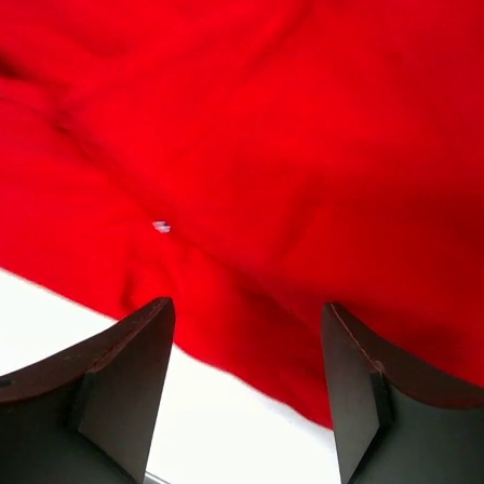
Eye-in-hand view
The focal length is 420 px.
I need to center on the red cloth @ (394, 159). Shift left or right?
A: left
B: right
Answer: B
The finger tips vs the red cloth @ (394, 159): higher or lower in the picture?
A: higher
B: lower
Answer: B
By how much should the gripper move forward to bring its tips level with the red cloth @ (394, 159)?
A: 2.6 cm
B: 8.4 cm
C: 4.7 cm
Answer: C
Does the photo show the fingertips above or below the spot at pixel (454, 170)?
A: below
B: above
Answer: A
